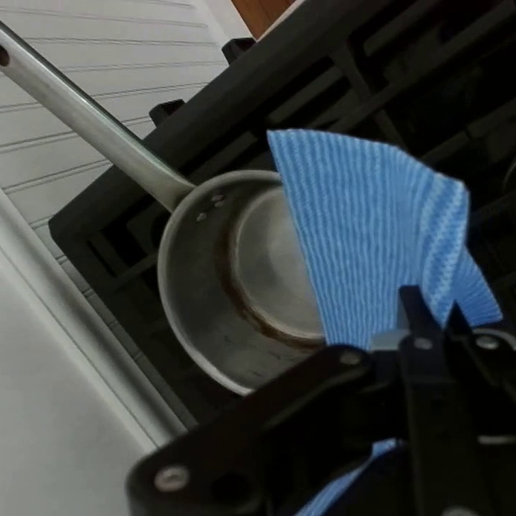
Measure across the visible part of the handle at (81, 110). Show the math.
True size ≈ 2.3 cm
Endpoints: (68, 126), (92, 98)
Size in the image = √((92 - 68)² + (126 - 98)²) = 37 px
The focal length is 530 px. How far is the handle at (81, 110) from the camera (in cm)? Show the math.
Depth = focal length · true size / size in the image = 530 · 2.3 / 37 = 32.9 cm
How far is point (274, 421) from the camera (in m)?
0.098
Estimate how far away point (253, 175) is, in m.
0.310
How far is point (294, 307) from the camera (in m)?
0.417
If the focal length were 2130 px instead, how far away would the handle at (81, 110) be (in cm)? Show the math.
Depth = focal length · true size / size in the image = 2130 · 2.3 / 37 = 132.4 cm
